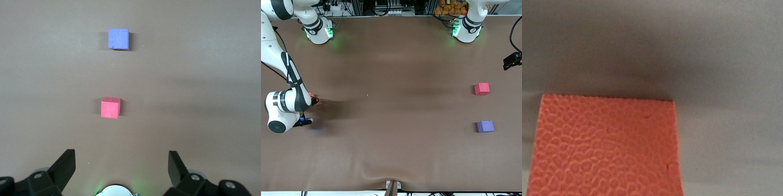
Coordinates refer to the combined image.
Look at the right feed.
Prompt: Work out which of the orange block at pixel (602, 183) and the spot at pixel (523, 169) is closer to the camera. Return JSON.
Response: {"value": "orange block at pixel (602, 183)"}

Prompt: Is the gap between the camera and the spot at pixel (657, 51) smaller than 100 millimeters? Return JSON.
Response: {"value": false}

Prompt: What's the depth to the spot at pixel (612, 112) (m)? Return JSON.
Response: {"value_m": 0.163}

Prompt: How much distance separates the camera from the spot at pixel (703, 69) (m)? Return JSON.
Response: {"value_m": 0.155}

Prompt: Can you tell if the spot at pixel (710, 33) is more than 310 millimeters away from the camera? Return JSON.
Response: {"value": false}

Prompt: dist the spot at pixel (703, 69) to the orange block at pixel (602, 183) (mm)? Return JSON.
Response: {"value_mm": 61}

